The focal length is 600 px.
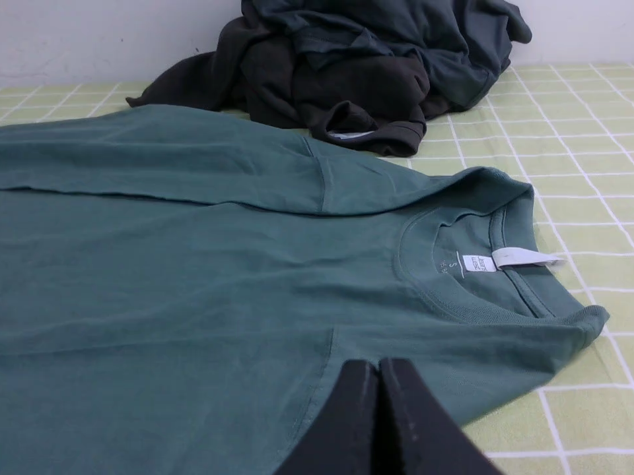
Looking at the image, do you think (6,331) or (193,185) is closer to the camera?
(6,331)

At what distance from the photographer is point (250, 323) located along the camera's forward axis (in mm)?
341

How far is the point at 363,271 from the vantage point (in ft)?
1.229

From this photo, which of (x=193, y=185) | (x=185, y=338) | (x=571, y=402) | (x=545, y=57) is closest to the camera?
(x=571, y=402)

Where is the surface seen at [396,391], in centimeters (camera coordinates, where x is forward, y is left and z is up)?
(9.8, -1.3, -2.5)

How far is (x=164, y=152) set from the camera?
0.490 metres

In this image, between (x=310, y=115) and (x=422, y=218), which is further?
(x=310, y=115)

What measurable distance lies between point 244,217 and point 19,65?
0.475 m

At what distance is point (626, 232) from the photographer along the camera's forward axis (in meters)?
0.409

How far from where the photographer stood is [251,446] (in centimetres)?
28.0

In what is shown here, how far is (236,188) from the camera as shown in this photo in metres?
0.465

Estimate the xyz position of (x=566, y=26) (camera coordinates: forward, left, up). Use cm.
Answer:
(67.5, -28.6, 24.1)

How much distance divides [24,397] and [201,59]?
444 millimetres

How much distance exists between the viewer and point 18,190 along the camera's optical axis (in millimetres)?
481

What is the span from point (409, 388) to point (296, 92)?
52.0 cm

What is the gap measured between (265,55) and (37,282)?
0.312m

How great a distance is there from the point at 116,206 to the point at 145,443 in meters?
0.218

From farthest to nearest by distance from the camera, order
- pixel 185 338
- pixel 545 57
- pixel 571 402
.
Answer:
pixel 545 57, pixel 185 338, pixel 571 402

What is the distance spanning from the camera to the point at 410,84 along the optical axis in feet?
1.778

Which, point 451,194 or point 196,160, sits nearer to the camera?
point 451,194

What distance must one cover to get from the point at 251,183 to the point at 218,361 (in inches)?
7.30

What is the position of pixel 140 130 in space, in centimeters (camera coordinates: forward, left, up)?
(51.4, 14.6, 8.9)

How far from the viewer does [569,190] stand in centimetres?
46.3
